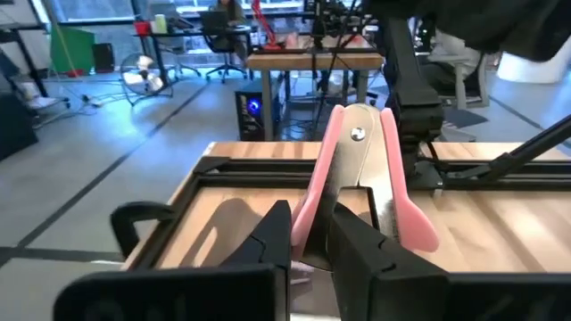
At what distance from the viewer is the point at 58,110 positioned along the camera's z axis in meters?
3.397

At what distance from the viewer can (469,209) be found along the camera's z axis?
45.1cm

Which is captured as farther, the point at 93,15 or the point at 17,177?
the point at 93,15

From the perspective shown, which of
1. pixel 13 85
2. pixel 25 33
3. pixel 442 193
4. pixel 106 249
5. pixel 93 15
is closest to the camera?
pixel 442 193

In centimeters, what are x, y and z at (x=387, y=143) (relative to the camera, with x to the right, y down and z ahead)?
(3.5, -0.7, 10.2)

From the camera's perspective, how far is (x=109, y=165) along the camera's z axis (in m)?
2.366

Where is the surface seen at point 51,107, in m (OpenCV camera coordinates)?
(-2.786, -0.662, 3.372)

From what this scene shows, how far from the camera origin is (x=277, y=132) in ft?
7.603

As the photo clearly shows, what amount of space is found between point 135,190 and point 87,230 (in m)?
0.413

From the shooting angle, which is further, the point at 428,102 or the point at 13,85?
the point at 13,85

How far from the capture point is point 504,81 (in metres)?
4.000

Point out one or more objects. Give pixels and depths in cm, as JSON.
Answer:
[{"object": "pink staple remover", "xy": [362, 174], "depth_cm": 10.1}]

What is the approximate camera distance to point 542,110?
3058 millimetres

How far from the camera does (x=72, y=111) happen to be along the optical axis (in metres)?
3.447

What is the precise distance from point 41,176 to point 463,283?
2.945 meters

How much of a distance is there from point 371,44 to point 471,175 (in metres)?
1.549

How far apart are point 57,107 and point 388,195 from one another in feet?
14.443

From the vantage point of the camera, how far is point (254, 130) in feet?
8.000
